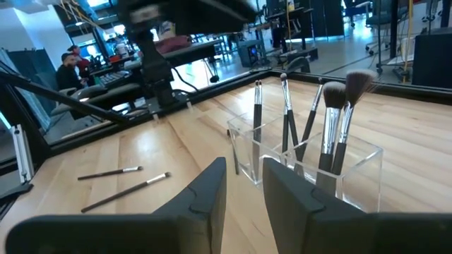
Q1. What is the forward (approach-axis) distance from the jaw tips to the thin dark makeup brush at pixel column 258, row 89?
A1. 24.0 cm

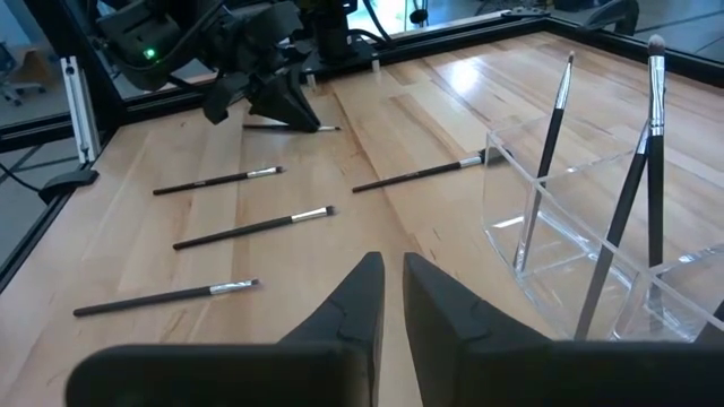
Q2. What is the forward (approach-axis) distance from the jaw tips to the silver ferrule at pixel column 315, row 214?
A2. 20.2 cm

